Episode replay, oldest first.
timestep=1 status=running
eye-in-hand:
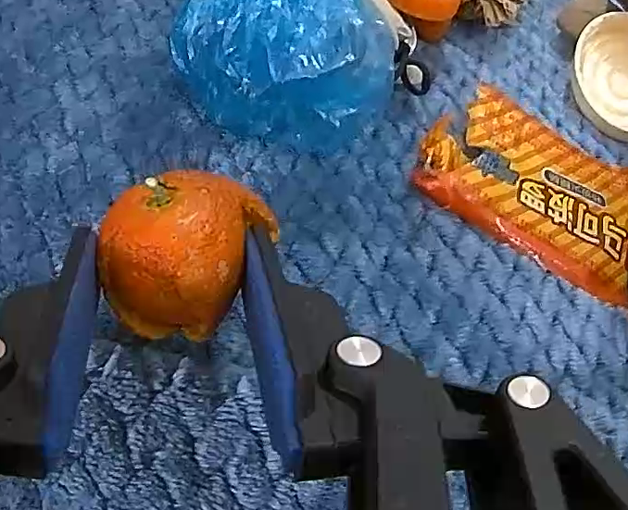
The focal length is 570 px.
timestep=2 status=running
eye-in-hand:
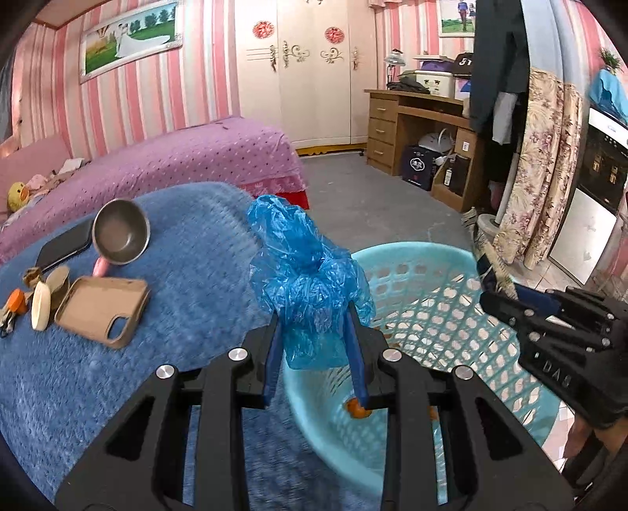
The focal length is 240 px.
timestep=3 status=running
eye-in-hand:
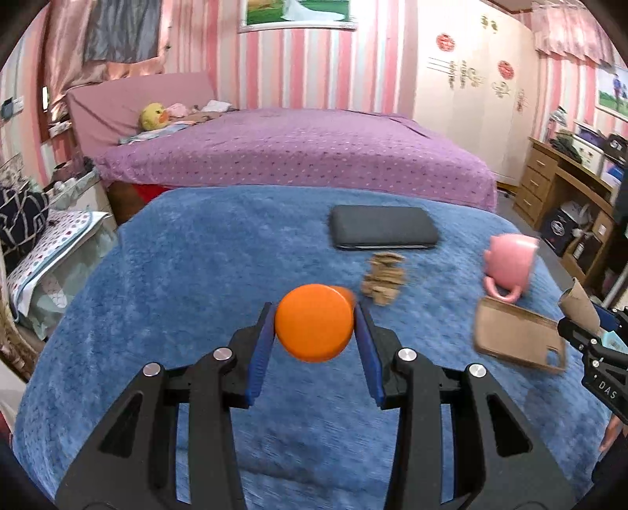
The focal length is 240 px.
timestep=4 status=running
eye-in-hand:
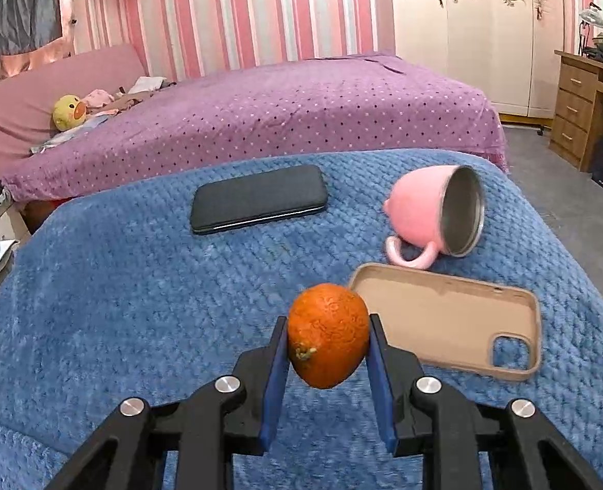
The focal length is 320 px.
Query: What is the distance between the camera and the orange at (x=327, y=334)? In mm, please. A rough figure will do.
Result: Approx. 96 mm
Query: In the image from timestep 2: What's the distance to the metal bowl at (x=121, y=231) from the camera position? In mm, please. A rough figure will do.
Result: Approx. 251 mm
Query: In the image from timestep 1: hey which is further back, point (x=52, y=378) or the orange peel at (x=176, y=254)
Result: The orange peel at (x=176, y=254)
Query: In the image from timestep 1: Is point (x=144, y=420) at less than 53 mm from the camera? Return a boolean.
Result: False
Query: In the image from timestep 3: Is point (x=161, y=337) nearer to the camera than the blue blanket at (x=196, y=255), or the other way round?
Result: Point (x=161, y=337)
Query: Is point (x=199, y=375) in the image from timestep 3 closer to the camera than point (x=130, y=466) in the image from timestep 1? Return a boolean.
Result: True
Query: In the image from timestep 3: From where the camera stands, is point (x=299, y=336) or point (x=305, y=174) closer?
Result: Point (x=299, y=336)
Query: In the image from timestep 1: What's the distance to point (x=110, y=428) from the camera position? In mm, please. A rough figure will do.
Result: Approx. 119 mm
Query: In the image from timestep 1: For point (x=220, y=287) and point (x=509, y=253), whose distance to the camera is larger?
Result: Point (x=509, y=253)
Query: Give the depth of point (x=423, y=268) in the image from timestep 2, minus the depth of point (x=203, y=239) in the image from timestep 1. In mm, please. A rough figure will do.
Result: 151 mm
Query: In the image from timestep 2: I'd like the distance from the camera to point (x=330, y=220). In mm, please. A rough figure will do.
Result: Approx. 1324 mm
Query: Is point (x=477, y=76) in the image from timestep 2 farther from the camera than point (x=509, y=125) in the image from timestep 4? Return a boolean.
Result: False
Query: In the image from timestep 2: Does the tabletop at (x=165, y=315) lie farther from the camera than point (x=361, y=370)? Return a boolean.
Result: True
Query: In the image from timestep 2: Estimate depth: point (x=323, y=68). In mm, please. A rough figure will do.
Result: Approx. 1963 mm
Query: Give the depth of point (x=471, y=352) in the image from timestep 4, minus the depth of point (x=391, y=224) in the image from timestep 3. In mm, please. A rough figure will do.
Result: -142 mm
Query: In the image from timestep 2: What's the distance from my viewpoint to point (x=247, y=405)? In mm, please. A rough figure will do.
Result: Approx. 63 mm
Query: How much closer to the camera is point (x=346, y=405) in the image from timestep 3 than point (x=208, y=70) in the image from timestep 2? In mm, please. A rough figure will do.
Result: 1803 mm
